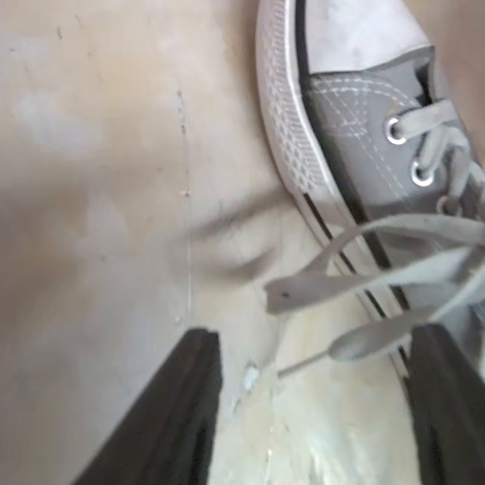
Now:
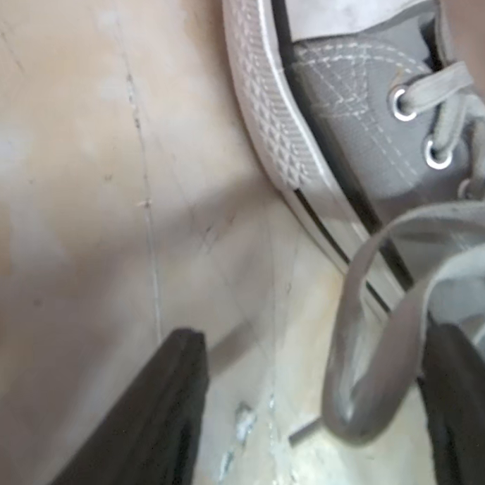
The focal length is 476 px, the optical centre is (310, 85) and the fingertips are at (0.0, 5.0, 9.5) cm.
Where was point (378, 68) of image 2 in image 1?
[377, 100]
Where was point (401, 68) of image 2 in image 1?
[396, 101]
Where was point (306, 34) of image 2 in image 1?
[321, 69]
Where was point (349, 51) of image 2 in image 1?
[354, 84]
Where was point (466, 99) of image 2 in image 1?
[448, 131]
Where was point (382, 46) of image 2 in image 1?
[381, 82]
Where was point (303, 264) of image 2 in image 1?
[306, 254]
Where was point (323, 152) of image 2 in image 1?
[328, 164]
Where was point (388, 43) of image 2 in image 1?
[387, 80]
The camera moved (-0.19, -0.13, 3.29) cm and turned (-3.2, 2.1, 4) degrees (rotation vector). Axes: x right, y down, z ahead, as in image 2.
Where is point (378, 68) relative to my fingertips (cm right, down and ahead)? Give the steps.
In image 1: (377, 100)
Lens distortion: small
With the camera's turn undone = (377, 100) rotated by (3.2, -2.1, -4) degrees = (359, 69)
Disparity in x = 359 − 378 = -19 px
Pixels from centre = 359 − 310 = 49 px
Depth = (focal length × move right − pixels from centre × move ahead) / disparity = (476 × (-0.19) − 49 × 3.29) / (-19) = (-90.44 − 161.21) / (-19) = -251.65 / (-19) = 13.2 cm
Right of the camera = (x − centre x) × depth / focal length = (378 − 310) × 13.2 / 476 = 1.9 cm
Down from the camera = (y − centre y) × depth / focal length = (68 − 85) × 13.2 / 476 = -0.5 cm
From the fingertips = (right, down, depth) − fingertips = (1.9, -0.5, 13.2) − (0.0, 5.0, 9.5) = (1.9, -5.5, 3.7) cm
Between the fingers? no
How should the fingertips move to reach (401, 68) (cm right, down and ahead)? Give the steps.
In image 1: (396, 101)
Lens distortion: small
With the camera's turn undone = (396, 101) rotated by (3.2, -2.1, -4) degrees = (378, 69)
Disparity in x = 378 − 401 = -23 px
Pixels from centre = 378 − 310 = 68 px
Depth = (focal length × move right − pixels from centre × move ahead) / disparity = (476 × (-0.19) − 68 × 3.29) / (-23) = (-90.44 − 223.72) / (-23) = -314.16 / (-23) = 13.7 cm
Right of the camera = (x − centre x) × depth / focal length = (401 − 310) × 13.7 / 476 = 2.6 cm
Down from the camera = (y − centre y) × depth / focal length = (68 − 85) × 13.7 / 476 = -0.5 cm
From the fingertips = (right, down, depth) − fingertips = (2.6, -0.5, 13.7) − (0.0, 5.0, 9.5) = (2.6, -5.5, 4.2) cm
Between the fingers? no
